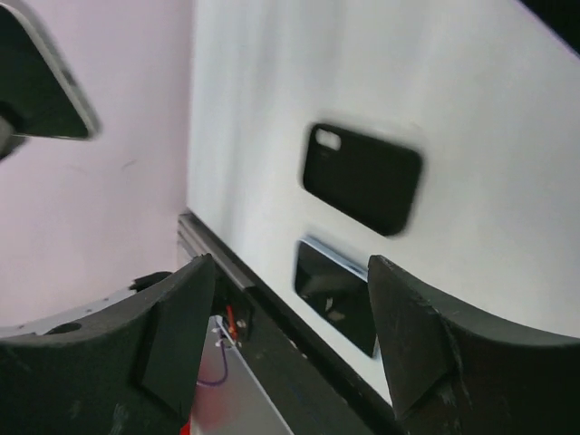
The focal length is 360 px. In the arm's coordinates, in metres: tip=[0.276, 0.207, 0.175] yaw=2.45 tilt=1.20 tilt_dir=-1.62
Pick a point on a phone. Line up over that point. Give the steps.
Phone: at (365, 176)
Going straight down, the gripper lands at: (493, 238)
Gap right in the picture ≈ -0.110 m
Gap up in the picture ≈ 0.048 m
Picture right, in the arm's axes = (cos(yaw), sin(yaw)) = (cos(2.45), sin(2.45)) = (-0.770, 0.638)
Picture up, in the arm's axes = (-sin(yaw), cos(yaw)) = (-0.638, -0.770)
Move = gap right × picture right + gap up × picture up = -0.110 × (-0.770, 0.638) + 0.048 × (-0.638, -0.770) = (0.054, -0.107) m
Target = tip + move = (0.276, 0.207) + (0.054, -0.107) = (0.330, 0.100) m
Length of the move = √(0.054² + (-0.107)²) = 0.120 m
Lined up already (within 0.02 m)? 0.120 ≥ 0.02, so no
